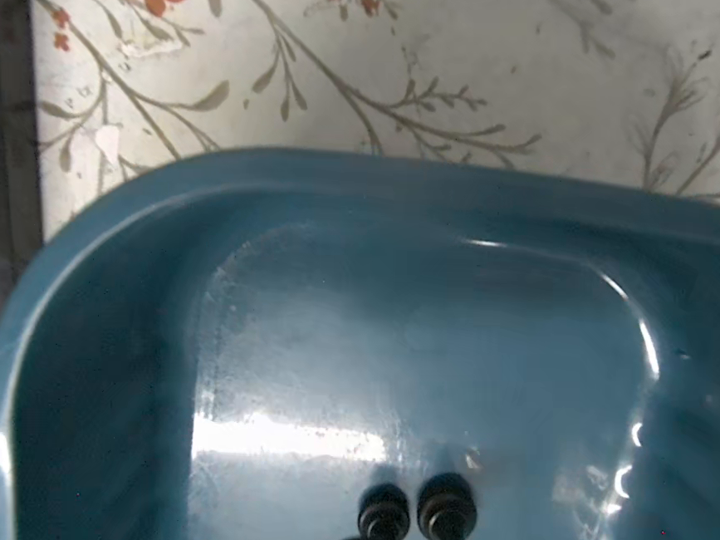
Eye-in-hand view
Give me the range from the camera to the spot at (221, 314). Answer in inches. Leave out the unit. 6.0
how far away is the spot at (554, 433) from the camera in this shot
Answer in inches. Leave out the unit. 6.3
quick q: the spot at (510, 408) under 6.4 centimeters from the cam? no
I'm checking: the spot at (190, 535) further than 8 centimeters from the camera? yes
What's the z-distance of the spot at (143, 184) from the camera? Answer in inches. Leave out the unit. 3.4
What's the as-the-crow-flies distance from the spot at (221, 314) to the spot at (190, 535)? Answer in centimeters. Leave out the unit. 6.7
